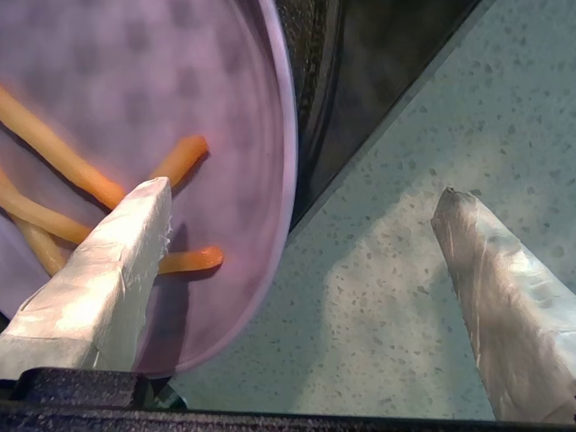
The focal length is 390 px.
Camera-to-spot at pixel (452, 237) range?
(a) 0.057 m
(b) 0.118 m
b
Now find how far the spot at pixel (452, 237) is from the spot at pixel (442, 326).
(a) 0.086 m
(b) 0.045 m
a
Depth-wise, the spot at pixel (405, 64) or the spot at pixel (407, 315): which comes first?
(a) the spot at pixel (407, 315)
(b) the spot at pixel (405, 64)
b
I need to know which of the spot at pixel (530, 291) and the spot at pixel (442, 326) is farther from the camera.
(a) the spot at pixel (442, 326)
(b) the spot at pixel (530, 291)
a
